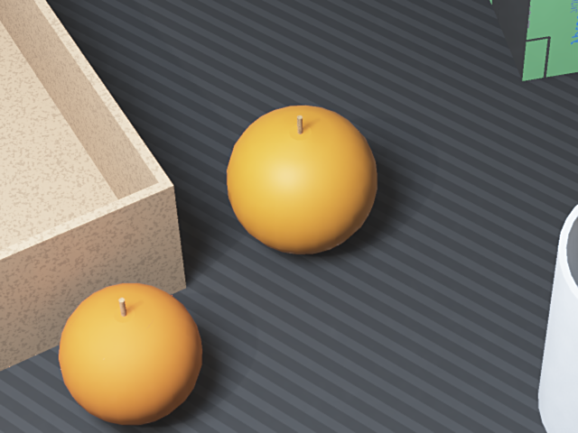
Could you figure out which of point column 24, row 414 and point column 515, row 57 is farther away?
point column 515, row 57
If you stretched a string from point column 24, row 414 straight to point column 86, row 164, how long would it be (mm)? Number only.
152
Quick one: depth of point column 85, row 22 (mm)? Number only.
967
At what distance from the camera does point column 86, row 164 appear (mm)? Number only.
894
Looking at this photo, what's the depth of point column 120, row 226 (mm)? Number only.
788
please estimate depth for point column 567, row 308
I need it in mm. Number only.
712
I need to know if point column 7, row 169 is closer than 2000 mm to the camera. Return a boolean.
true
